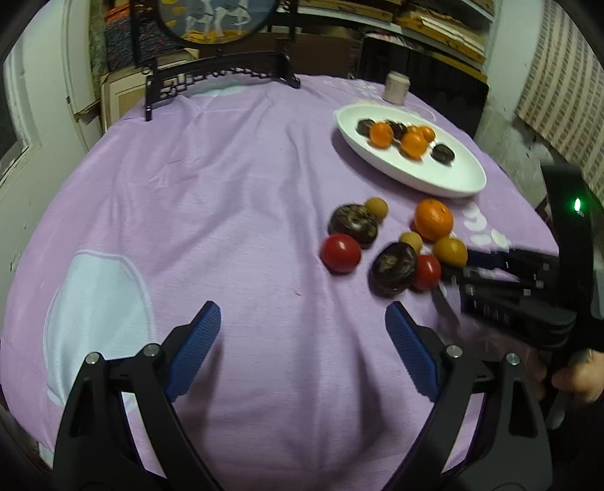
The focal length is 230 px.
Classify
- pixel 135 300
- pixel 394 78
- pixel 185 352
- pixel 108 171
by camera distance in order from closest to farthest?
pixel 185 352, pixel 135 300, pixel 108 171, pixel 394 78

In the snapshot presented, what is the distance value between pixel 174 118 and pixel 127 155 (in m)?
0.139

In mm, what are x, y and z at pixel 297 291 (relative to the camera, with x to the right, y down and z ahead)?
(-3, 37, 167)

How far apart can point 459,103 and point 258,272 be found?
64.80 inches

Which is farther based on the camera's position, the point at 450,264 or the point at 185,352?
the point at 450,264

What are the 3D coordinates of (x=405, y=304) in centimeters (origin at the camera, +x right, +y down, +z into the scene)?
(8.4, 5.2, 17.1)

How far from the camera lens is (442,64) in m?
0.946

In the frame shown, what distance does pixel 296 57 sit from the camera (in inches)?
37.20

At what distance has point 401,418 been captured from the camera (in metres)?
0.109

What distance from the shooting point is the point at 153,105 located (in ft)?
1.320

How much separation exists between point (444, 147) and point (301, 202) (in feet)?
0.916

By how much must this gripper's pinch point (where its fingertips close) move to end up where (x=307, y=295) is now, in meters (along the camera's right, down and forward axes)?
(0.004, 0.005, 0.035)

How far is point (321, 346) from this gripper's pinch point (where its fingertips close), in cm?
3.9

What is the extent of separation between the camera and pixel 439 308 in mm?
169

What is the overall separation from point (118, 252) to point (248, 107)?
0.347m

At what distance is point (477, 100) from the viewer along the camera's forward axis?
3.303 ft

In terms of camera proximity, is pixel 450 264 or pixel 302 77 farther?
pixel 302 77

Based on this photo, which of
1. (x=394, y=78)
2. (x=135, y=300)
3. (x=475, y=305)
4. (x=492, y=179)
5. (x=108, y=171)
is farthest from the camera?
(x=394, y=78)

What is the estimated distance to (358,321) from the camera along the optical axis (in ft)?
0.518

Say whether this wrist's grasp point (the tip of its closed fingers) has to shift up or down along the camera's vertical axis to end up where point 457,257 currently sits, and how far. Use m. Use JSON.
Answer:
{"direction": "up", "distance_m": 0.020}

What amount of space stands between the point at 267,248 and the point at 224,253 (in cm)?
3.5

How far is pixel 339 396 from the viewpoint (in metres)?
0.119

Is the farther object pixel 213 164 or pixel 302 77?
pixel 302 77

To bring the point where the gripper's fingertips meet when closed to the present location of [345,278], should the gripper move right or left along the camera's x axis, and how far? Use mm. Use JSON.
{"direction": "right", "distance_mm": 35}

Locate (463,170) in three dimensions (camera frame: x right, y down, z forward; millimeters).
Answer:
(272, -118, 310)

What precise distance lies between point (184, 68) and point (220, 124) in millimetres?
256

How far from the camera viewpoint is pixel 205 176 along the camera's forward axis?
0.776 feet
